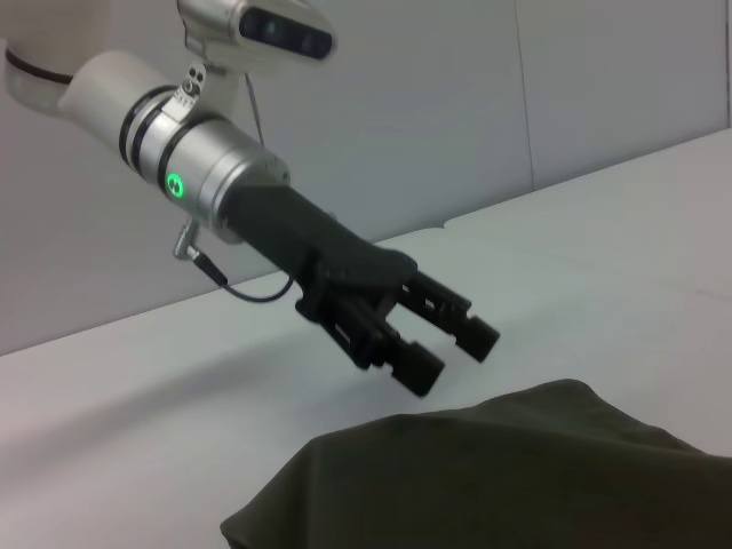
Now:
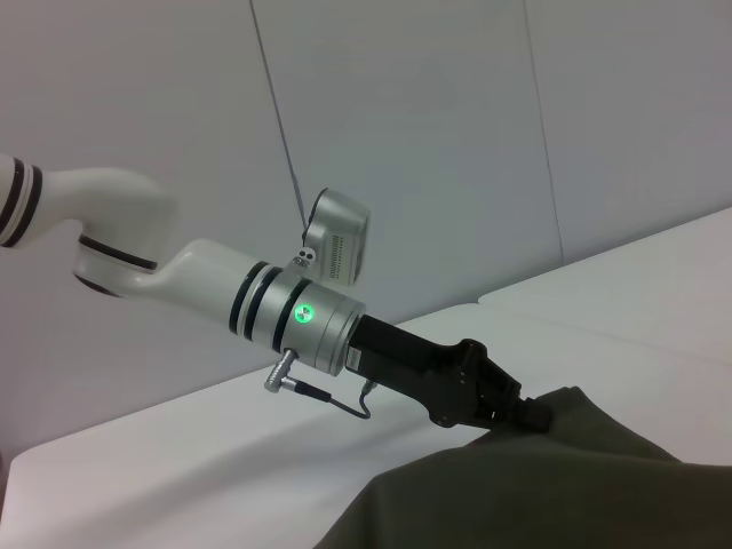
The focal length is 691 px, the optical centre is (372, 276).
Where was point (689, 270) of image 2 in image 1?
[661, 196]
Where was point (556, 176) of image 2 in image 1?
[530, 96]
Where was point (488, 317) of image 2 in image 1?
[454, 241]
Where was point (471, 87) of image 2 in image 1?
out of view
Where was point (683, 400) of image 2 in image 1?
[649, 325]
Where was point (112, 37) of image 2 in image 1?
out of view
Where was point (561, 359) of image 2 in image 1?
[525, 283]
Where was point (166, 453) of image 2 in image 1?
[109, 373]
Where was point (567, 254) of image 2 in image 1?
[538, 179]
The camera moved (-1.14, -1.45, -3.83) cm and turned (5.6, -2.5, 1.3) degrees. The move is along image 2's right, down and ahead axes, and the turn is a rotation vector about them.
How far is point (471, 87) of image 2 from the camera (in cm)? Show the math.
Match in image 1: out of view, so can't triangulate
Depth by eye ≈ 97.7 cm
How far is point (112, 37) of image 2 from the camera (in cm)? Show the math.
Match in image 1: out of view, so can't triangulate
Depth by eye ≈ 78.7 cm
